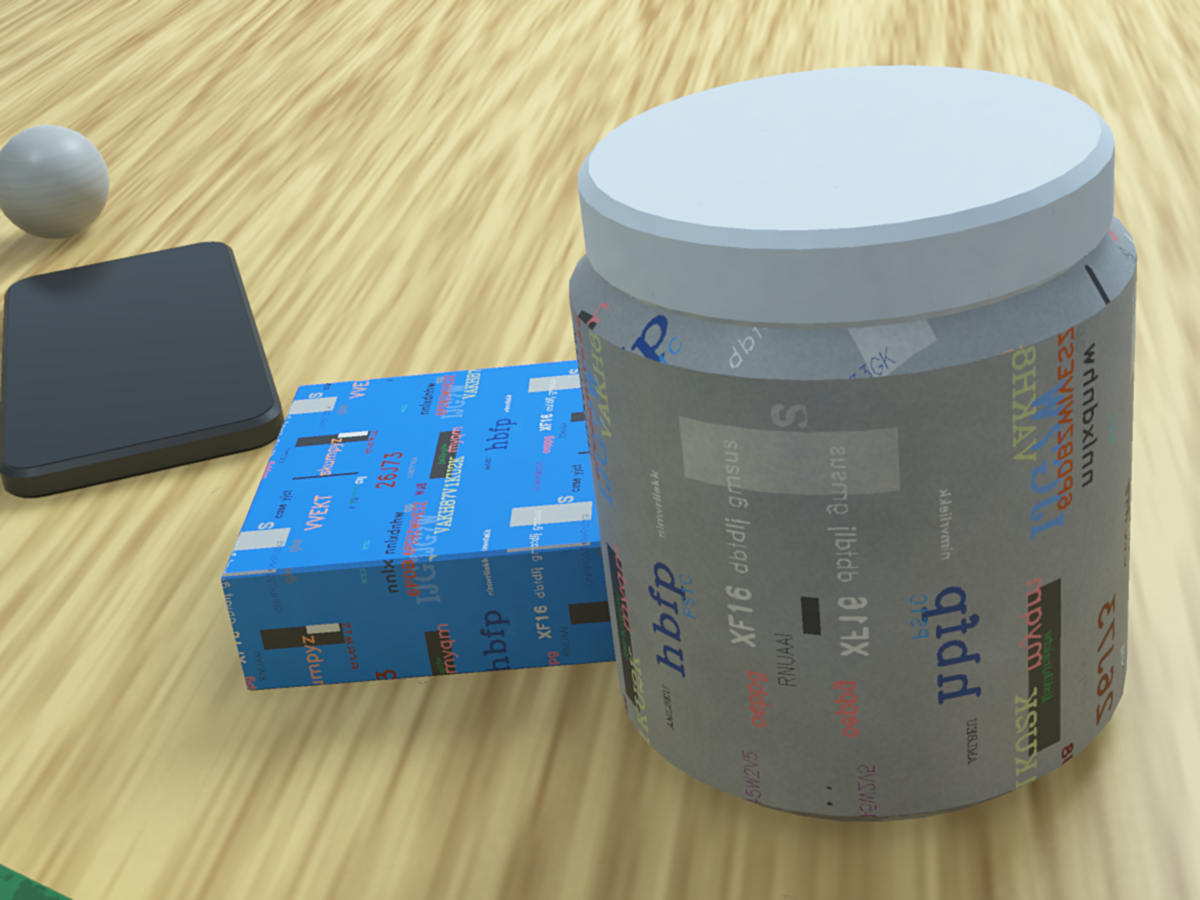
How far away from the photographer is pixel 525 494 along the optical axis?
34.7 centimetres

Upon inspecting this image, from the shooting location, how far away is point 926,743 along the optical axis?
27.6cm

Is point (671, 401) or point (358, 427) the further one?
point (358, 427)

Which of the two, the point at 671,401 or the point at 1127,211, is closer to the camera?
the point at 671,401

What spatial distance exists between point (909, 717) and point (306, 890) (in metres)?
0.101

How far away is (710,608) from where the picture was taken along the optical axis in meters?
0.275

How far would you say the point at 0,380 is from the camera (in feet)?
1.630

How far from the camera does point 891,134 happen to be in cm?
27.7

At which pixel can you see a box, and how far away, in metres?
(423, 532), 0.338 metres

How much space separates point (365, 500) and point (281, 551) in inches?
0.87

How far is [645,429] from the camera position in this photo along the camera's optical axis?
10.58 inches

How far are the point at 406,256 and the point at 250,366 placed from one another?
97 mm

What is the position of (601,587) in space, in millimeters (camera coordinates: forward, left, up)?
(331, 0, -25)

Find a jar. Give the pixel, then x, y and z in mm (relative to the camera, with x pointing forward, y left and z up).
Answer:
[862,432], at (251, -37, 2)

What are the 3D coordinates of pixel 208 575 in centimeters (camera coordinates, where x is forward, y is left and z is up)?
(38.7, 8.4, -2.7)

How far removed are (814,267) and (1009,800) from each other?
0.101 meters

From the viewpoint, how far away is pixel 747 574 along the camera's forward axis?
26.8 cm

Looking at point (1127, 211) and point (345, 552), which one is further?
point (1127, 211)

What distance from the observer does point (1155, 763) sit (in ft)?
0.969
